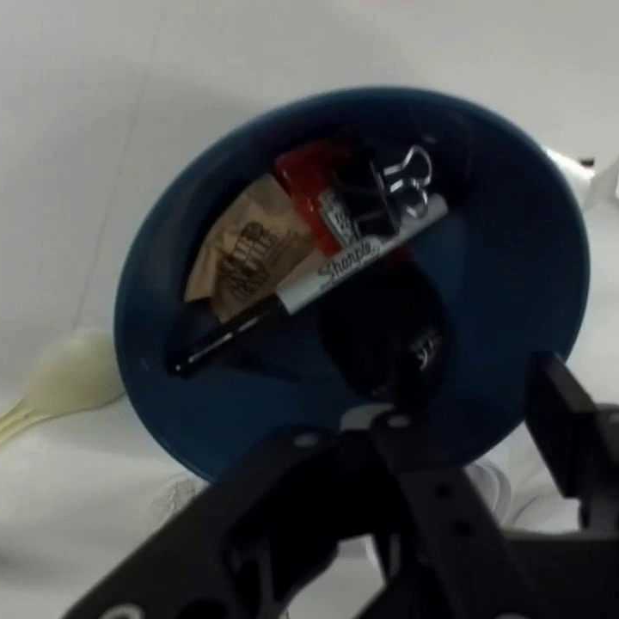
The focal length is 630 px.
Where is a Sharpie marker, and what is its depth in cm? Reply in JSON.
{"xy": [300, 291], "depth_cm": 24.9}
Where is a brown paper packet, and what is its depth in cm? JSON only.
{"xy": [258, 243], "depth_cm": 26.4}
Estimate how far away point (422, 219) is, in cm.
26.6
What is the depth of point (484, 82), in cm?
25.5
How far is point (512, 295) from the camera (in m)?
0.275
